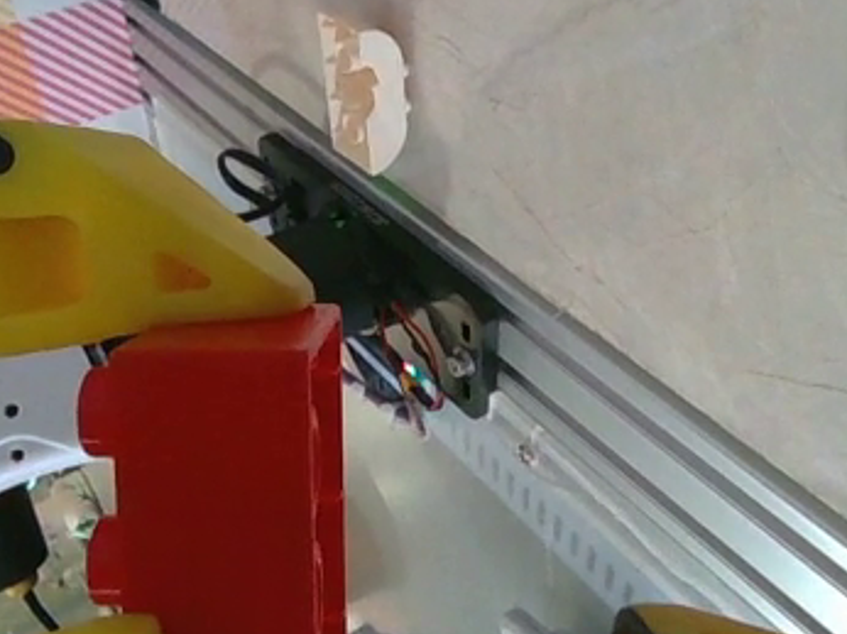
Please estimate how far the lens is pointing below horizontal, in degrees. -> 26
